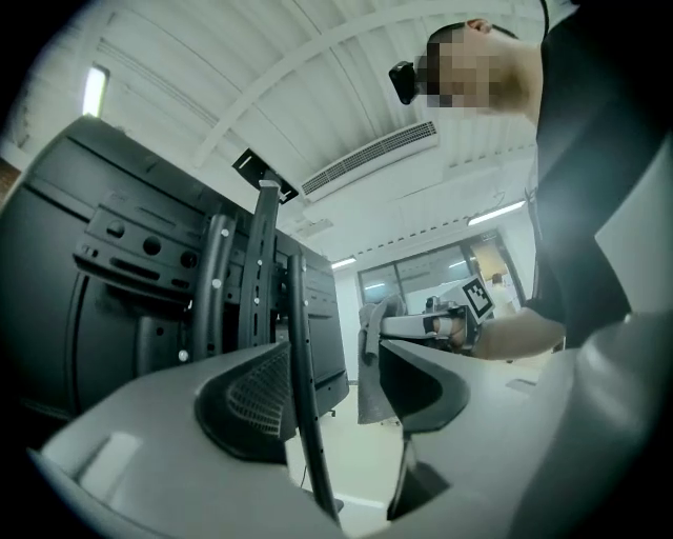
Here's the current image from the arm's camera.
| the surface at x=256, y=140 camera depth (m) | 1.18 |
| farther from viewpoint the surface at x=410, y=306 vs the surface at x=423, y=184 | surface at x=410, y=306 |
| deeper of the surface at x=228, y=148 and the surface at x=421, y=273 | surface at x=421, y=273 |
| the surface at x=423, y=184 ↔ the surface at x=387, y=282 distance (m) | 2.64 |
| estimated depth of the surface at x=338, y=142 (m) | 1.34 |
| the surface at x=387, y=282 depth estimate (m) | 3.81 |
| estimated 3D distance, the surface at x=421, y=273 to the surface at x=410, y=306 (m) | 0.84 |
